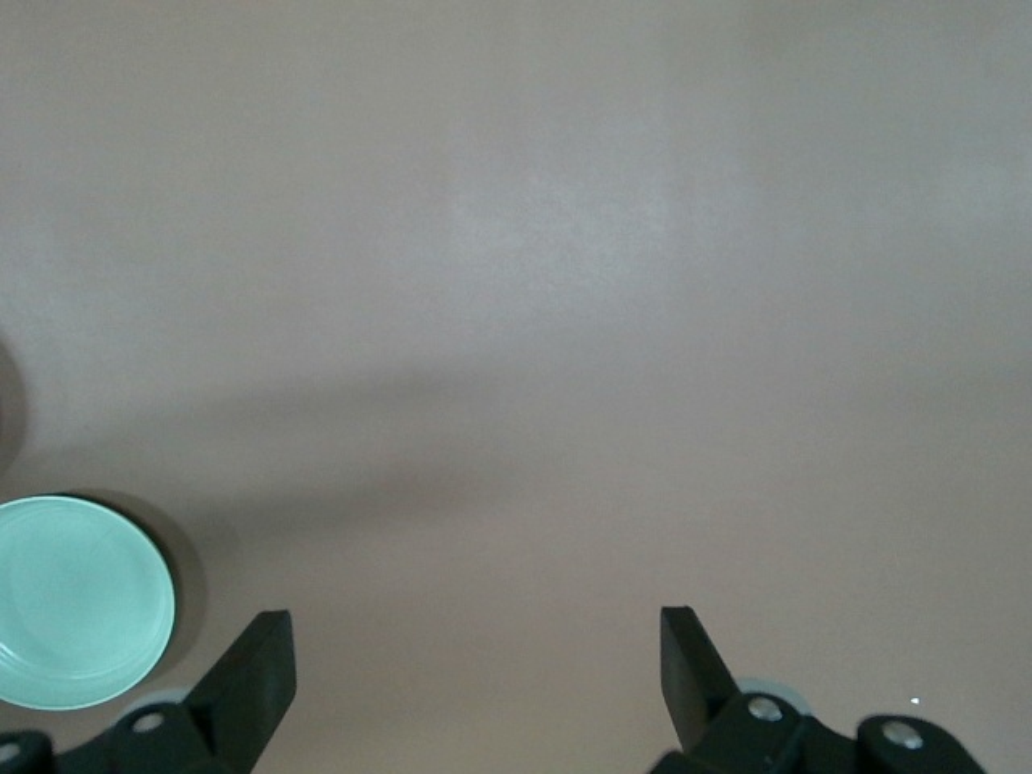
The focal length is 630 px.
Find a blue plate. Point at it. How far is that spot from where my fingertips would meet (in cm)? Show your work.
Where the fingertips would meet: at (478, 616), depth: about 16.4 cm
Blue plate: at (87, 595), depth: about 55.9 cm
Forward = object depth - fingertip depth = 55.9 - 16.4 = 39.5 cm
Right of the fingertips: about -38.0 cm
Down from the fingertips: about 12.7 cm
Straight-line distance = sqrt(forward^2 + right^2 + down^2) = sqrt(39.5^2 + (-38.0)^2 + 12.7^2) = 56.3 cm
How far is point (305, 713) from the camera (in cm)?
59.9
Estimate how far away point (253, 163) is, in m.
0.53
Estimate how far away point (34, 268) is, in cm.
52.7
